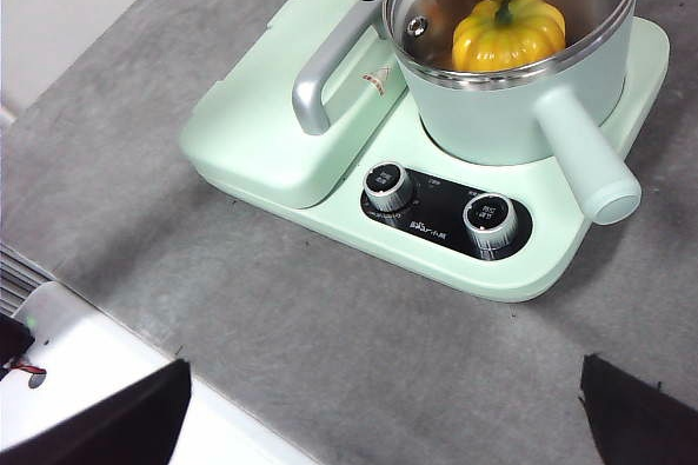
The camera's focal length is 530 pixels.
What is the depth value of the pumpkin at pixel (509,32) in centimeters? About 37.3cm.
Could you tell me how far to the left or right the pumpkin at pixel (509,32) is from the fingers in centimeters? Right 8.6cm.
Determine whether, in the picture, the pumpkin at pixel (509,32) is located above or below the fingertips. Above.
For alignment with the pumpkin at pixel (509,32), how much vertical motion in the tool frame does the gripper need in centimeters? Up 7.8cm.
